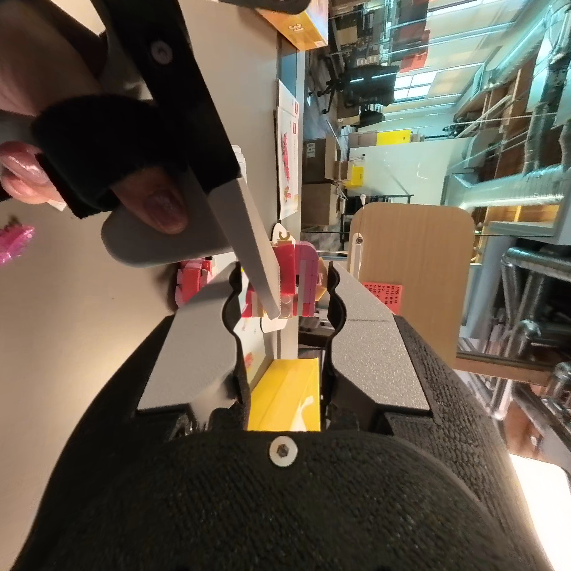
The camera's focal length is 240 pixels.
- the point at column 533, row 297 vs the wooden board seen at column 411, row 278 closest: the wooden board seen at column 411, row 278
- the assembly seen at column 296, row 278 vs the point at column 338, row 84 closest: the assembly seen at column 296, row 278
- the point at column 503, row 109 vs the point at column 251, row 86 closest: the point at column 251, row 86
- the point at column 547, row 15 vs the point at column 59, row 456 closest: the point at column 59, row 456
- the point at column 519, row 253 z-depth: 2.71m
